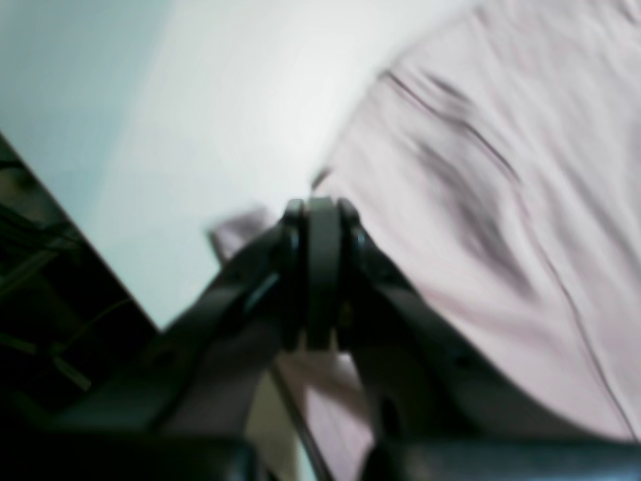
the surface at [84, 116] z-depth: 0.14 m
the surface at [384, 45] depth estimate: 0.19 m
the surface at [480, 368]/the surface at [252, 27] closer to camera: the surface at [480, 368]
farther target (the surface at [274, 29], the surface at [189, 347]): the surface at [274, 29]
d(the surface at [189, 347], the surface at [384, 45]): 0.18 m
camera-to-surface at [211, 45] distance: 0.17 m
